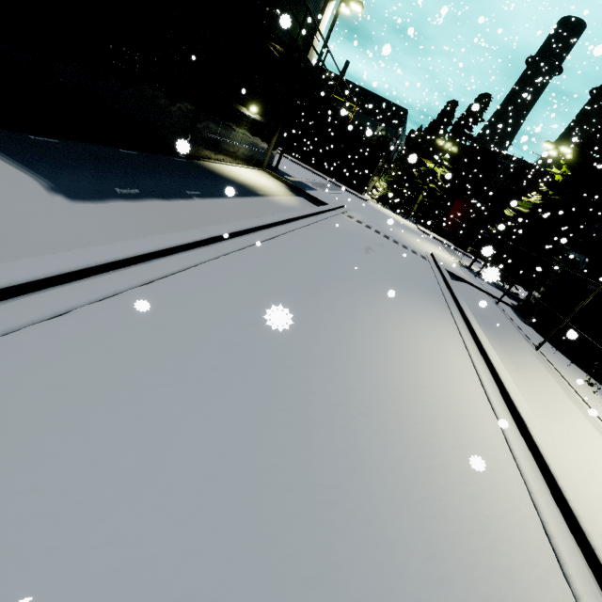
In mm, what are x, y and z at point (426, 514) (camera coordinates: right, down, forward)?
(1411, 2394, 3383)

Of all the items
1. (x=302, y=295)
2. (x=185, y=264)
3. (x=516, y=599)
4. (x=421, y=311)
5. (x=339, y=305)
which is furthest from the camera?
(x=421, y=311)

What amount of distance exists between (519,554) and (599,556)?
43.3 inches

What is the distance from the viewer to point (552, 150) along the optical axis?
21953 millimetres

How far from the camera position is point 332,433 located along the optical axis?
12.3 feet

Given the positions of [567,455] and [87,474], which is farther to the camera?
[567,455]

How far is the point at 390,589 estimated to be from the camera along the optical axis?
259 cm

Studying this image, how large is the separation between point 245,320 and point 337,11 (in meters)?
20.6

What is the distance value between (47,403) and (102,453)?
70 centimetres

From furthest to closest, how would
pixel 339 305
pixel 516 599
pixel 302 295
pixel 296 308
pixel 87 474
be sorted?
1. pixel 339 305
2. pixel 302 295
3. pixel 296 308
4. pixel 516 599
5. pixel 87 474

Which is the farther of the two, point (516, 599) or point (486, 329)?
point (486, 329)

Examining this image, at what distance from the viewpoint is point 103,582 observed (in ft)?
6.24

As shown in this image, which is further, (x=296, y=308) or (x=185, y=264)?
(x=296, y=308)

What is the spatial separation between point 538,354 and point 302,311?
10671 mm

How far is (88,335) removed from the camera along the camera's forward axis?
3.36 meters

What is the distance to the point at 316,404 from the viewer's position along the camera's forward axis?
13.3 feet

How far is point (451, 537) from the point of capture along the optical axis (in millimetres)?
3283

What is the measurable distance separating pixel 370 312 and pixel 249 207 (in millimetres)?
6832

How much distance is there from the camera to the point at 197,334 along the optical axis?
415 cm

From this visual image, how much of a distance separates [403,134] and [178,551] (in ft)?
183

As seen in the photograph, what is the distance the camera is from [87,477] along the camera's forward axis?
7.56 feet

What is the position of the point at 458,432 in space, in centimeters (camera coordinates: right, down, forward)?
(261, 218, 499)

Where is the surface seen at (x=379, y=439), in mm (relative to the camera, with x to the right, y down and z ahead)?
(1052, 1858, 4031)
